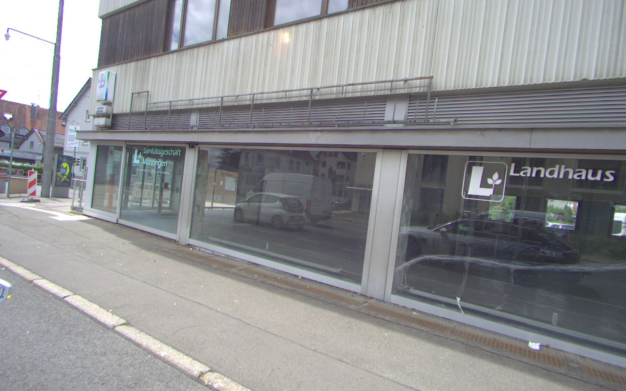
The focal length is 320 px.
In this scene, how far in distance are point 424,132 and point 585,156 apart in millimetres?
1809

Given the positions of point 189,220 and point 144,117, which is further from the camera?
point 144,117

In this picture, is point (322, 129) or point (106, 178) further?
point (106, 178)

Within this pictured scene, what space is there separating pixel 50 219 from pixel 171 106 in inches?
203

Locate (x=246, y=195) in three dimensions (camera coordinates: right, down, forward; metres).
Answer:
(-2.67, -0.33, 12.64)

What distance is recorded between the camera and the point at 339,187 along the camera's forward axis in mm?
11633

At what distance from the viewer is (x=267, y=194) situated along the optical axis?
753 inches

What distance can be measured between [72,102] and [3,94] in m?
35.6

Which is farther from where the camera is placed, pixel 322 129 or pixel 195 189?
pixel 195 189

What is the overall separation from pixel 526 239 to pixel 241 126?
12181mm

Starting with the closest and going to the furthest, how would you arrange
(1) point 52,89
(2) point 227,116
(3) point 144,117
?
(2) point 227,116 → (3) point 144,117 → (1) point 52,89

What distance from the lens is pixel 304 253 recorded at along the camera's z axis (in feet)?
24.8

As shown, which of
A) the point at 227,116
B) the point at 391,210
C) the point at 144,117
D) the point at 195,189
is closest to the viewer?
the point at 391,210

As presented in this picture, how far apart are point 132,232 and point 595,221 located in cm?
1554

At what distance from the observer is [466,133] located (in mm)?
4135

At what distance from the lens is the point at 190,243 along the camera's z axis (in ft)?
24.5

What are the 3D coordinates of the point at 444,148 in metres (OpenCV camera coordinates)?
(1.80, -0.74, 4.45)

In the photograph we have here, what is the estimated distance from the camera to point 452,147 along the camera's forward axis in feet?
13.8

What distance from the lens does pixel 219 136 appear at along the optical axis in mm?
6610

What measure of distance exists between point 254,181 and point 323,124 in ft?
25.0

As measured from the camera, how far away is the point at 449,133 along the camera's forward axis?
4.21 m

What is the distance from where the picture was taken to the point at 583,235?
1202cm

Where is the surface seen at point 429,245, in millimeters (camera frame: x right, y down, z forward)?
(4500, 1530, 12540)
